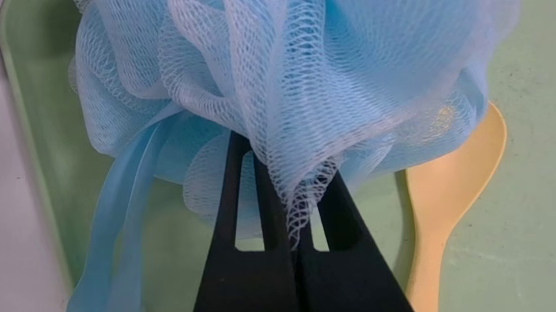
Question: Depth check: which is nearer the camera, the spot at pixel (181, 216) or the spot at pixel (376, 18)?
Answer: the spot at pixel (376, 18)

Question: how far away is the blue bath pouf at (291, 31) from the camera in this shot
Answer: ~94 millimeters

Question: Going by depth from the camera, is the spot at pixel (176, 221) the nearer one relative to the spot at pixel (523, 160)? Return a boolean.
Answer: true

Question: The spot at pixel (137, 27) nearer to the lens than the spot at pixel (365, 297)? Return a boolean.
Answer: false

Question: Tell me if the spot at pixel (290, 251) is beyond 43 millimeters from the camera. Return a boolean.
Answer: true

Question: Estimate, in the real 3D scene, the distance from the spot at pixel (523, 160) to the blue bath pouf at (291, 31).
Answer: ~147 millimeters

